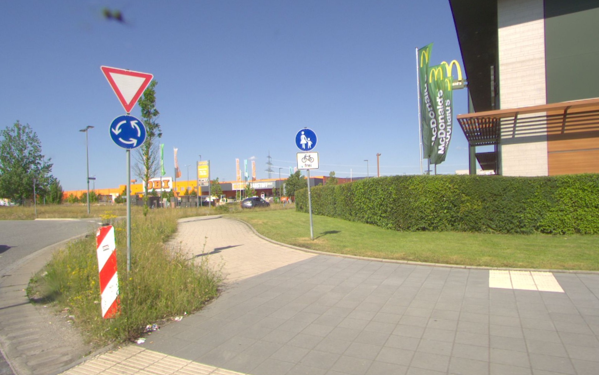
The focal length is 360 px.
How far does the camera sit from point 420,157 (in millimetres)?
23155

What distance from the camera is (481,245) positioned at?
27.0 ft

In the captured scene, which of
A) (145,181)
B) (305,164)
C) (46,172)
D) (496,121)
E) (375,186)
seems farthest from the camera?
(46,172)

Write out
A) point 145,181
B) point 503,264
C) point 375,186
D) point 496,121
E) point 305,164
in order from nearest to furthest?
1. point 503,264
2. point 305,164
3. point 375,186
4. point 496,121
5. point 145,181

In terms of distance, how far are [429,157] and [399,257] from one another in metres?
17.1

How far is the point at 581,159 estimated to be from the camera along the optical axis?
526 inches

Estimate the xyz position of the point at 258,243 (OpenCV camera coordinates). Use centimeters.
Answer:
(-111, 147, 996)

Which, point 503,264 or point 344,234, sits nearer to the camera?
point 503,264

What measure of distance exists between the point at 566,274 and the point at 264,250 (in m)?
6.06

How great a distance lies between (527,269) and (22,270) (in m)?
9.33

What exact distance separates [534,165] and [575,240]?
698 centimetres

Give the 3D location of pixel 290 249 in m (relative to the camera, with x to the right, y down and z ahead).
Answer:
(-0.21, 1.45, 8.76)

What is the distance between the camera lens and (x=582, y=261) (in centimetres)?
611

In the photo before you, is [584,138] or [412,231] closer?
[412,231]

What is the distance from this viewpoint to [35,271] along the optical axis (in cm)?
706

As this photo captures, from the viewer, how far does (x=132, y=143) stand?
6.52 m

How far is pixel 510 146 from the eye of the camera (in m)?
14.5

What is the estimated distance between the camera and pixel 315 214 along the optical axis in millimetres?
21248

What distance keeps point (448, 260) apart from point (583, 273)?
201cm

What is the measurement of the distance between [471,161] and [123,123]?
5403cm

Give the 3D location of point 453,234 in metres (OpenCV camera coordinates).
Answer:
(4.26, 1.25, 9.82)

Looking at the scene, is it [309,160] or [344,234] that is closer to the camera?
[309,160]

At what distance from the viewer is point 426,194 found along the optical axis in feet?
34.8
